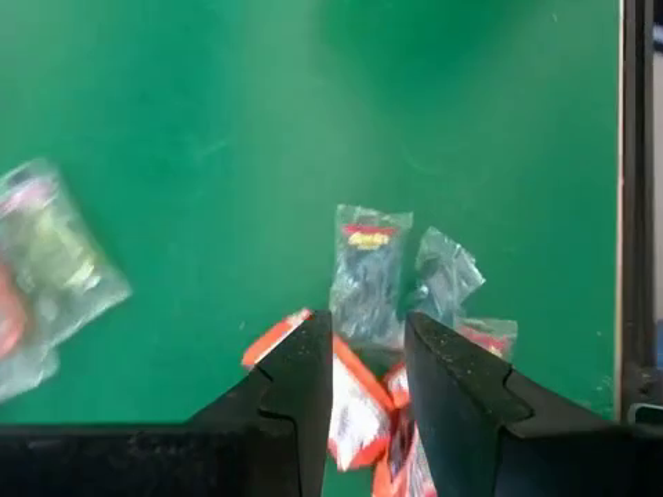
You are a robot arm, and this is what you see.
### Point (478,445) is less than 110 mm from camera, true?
yep

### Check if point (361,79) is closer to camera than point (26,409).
nope

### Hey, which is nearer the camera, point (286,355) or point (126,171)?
point (286,355)

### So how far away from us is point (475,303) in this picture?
229 mm

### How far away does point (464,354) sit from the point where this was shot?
80 mm

